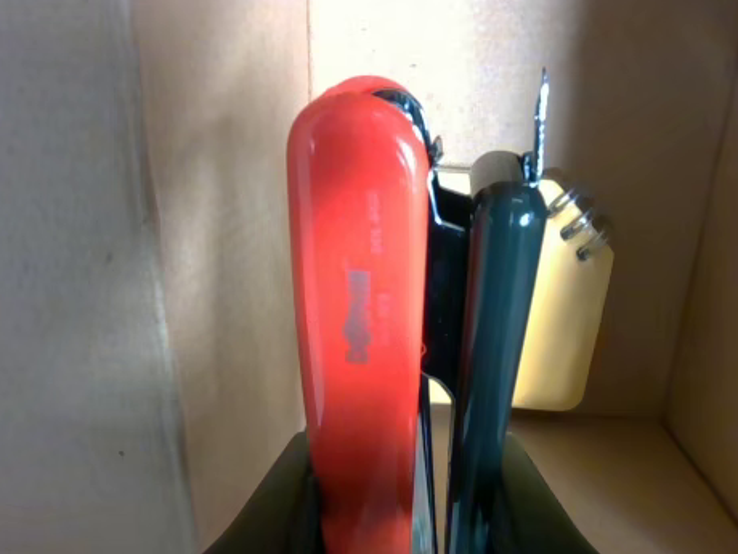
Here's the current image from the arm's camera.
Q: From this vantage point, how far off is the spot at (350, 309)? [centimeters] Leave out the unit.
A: 6.4
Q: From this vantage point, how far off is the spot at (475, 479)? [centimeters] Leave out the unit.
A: 7.3
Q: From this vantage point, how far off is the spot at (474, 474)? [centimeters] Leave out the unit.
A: 7.3
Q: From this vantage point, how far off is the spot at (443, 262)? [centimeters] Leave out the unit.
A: 7.0
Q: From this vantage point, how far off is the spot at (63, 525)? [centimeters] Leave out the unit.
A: 11.2
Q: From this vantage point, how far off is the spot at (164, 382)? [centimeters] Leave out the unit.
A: 9.4
